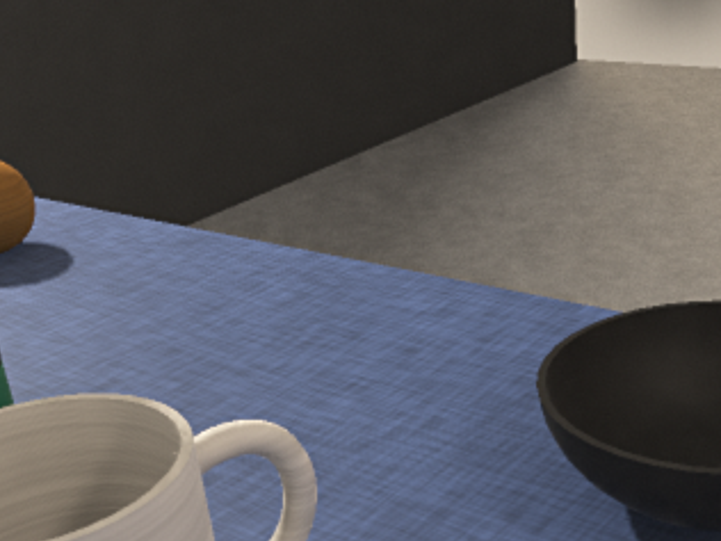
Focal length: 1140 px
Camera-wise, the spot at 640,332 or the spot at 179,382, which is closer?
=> the spot at 640,332
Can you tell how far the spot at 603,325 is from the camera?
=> roughly 42.5 cm
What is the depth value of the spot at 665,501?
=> roughly 33.4 cm
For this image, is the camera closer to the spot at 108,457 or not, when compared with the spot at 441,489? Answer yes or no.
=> yes
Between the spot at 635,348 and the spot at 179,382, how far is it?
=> roughly 20.7 cm
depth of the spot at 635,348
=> roughly 43.1 cm
